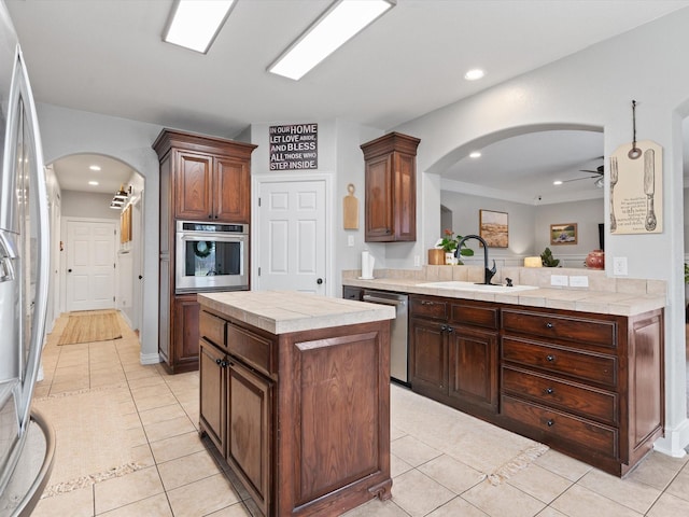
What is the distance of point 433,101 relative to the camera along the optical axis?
3611 millimetres

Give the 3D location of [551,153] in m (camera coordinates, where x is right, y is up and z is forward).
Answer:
(3.05, 1.54, 5.53)

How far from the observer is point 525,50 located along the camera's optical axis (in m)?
2.70

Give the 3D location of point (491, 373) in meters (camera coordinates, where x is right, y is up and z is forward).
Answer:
(0.98, -0.77, 2.52)

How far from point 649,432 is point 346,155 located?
339 centimetres

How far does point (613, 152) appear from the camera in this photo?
2514 millimetres

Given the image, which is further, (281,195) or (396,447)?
(281,195)

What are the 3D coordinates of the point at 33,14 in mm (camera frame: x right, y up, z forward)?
(-1919, 1507, 2324)

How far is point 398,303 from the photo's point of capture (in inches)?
127

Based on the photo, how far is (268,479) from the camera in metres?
1.48

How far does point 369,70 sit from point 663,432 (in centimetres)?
317

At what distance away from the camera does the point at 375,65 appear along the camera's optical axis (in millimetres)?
2947

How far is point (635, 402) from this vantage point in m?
1.99

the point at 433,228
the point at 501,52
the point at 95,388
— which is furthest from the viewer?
the point at 433,228

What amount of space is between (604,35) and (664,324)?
6.26 feet

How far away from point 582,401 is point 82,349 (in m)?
5.30

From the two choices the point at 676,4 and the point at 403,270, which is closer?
the point at 676,4

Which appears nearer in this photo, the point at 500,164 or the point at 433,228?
the point at 433,228

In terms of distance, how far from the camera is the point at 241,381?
5.66 ft

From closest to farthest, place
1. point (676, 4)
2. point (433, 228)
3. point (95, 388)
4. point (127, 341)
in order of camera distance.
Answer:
1. point (676, 4)
2. point (95, 388)
3. point (433, 228)
4. point (127, 341)

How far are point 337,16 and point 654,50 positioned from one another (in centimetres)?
198

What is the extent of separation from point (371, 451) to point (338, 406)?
0.31 metres

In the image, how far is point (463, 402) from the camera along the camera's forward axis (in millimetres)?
2746
